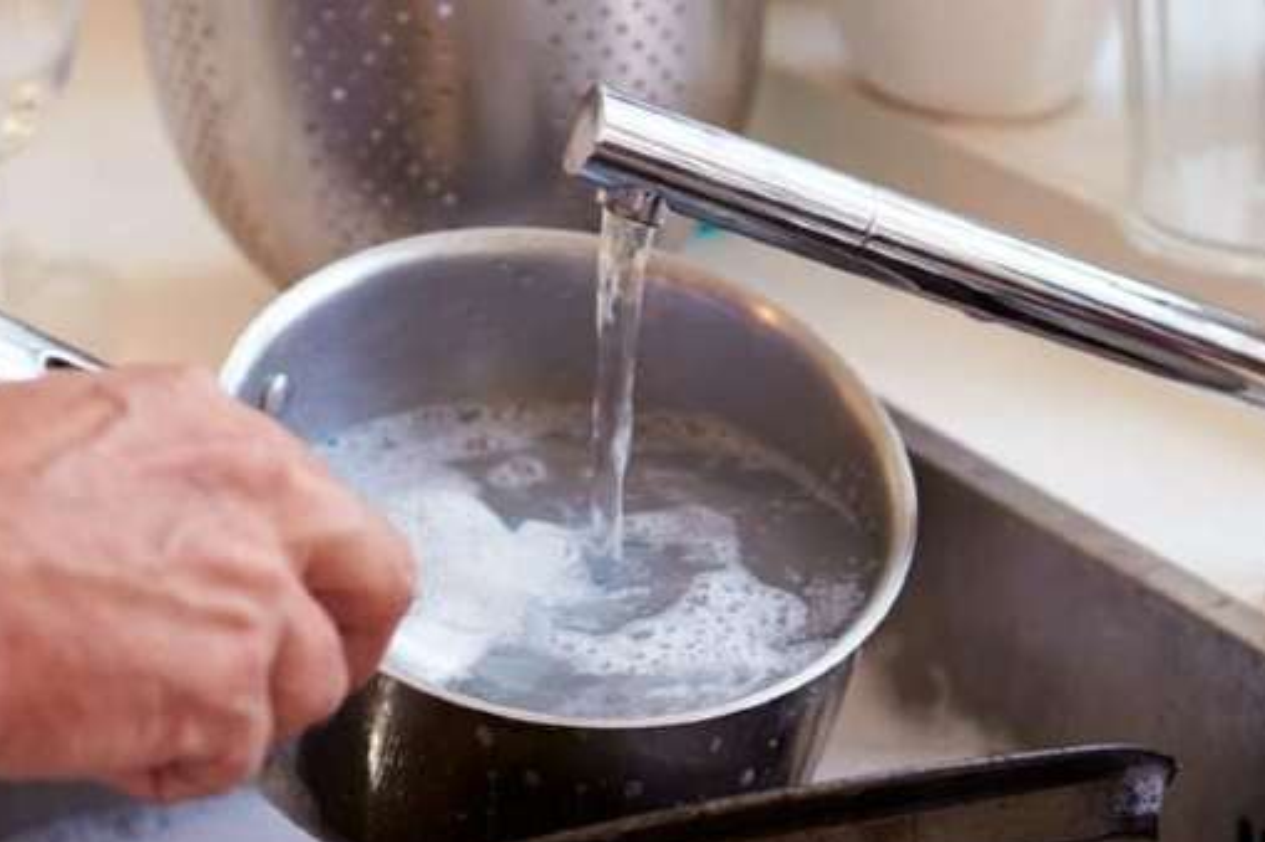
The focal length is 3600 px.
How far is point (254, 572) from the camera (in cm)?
68.2
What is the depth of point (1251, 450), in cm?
99.0
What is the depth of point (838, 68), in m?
1.120
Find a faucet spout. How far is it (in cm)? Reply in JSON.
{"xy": [938, 252], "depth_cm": 81.9}
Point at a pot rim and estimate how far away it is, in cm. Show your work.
Position in the image: (667, 274)
Edge pixels: (319, 269), (905, 582)
Size in pixels = sqrt((905 - 319)^2 + (582 - 269)^2) = 664 px
Physical size: about 16.2 cm
Distance from the camera = focal length * physical size / size in pixels = 3600 * 16.2 / 664 = 87.8 cm
